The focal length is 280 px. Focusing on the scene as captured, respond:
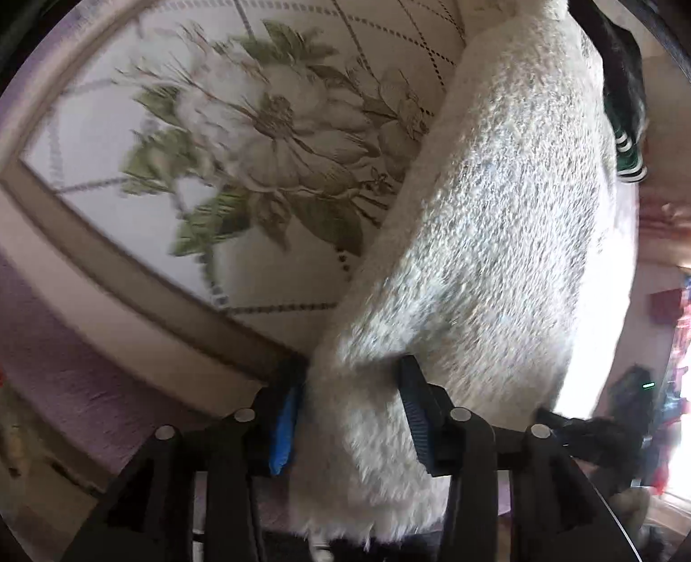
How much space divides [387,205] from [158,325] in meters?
0.105

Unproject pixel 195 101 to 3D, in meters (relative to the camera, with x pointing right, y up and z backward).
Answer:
(-0.059, 0.072, -0.082)

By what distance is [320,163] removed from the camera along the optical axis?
0.338ft

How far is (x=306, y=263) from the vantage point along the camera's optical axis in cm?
10.6

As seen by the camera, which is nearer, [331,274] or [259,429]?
[259,429]

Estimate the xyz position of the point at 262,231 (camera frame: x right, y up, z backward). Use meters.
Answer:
(-0.031, 0.019, -0.099)

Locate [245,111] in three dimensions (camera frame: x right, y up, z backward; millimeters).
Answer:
(-39, 67, -90)

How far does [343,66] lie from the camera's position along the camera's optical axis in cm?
10.0

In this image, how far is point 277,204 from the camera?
0.326 feet

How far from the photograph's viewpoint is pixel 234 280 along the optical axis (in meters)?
0.098

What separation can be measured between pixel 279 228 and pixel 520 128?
0.373 feet

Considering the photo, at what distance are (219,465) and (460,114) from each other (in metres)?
0.141

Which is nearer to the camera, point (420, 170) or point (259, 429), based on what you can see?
point (259, 429)

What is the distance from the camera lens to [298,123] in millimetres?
98

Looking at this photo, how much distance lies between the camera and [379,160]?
0.112 meters

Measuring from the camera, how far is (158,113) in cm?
7.7

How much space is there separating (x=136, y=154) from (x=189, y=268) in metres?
0.053

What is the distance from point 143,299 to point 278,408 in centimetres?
6.5

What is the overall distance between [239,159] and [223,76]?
4.1 cm

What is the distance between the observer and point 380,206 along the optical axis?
11.4 centimetres
